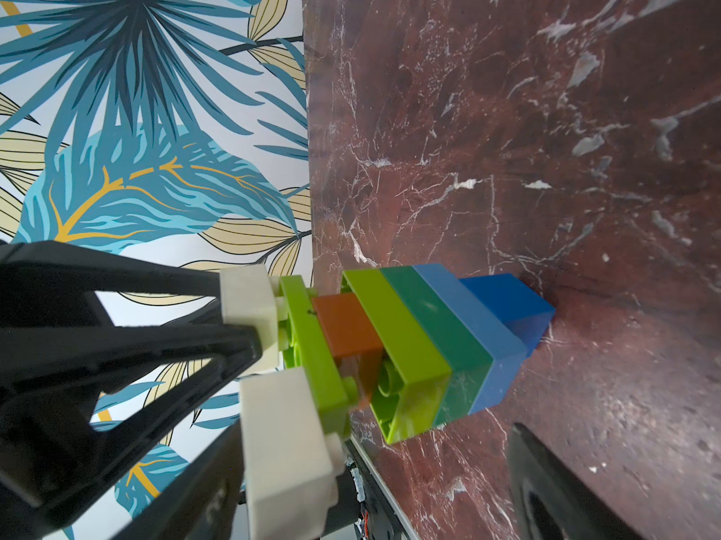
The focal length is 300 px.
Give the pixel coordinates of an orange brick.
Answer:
(346, 322)

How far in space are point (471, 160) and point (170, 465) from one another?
2.438 feet

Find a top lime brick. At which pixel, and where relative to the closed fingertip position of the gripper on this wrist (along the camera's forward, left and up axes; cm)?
(309,345), offset (0.8, 2.2, 2.5)

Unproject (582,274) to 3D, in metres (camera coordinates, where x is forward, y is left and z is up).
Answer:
(0.138, -0.105, -0.002)

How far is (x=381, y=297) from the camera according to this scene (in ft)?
0.43

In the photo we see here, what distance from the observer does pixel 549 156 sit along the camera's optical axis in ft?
0.48

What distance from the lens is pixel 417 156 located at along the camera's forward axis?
9.91 inches

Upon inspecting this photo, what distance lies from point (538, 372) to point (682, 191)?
10.0 cm

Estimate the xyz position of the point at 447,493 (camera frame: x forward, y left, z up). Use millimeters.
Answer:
(248, -72, -170)

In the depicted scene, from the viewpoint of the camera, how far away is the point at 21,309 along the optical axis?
0.11 meters

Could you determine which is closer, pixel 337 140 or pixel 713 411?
pixel 713 411

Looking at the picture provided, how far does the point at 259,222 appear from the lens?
63.1 cm

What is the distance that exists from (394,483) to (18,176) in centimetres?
67.5

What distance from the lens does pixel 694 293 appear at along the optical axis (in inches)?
4.07

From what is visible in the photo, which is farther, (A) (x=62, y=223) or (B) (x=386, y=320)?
(A) (x=62, y=223)

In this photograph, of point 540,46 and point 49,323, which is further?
point 540,46

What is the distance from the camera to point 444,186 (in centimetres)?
22.3

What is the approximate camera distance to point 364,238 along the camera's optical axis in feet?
1.19

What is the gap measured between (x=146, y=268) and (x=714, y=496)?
227 mm
